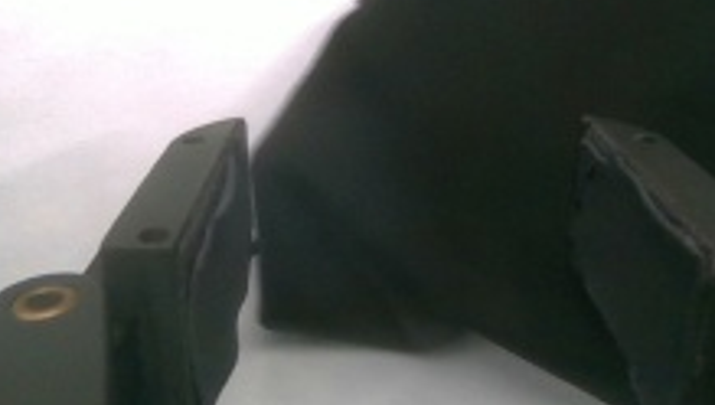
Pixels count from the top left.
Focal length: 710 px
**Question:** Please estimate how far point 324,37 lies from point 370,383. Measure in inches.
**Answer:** 2.9 inches.

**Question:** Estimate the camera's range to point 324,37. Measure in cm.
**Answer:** 15.4 centimeters.

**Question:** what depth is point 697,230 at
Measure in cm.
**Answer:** 7.2 centimeters.

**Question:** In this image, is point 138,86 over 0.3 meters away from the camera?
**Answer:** No.

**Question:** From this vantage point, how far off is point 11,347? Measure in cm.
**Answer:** 6.1 centimeters.

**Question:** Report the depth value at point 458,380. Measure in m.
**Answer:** 0.130 meters.

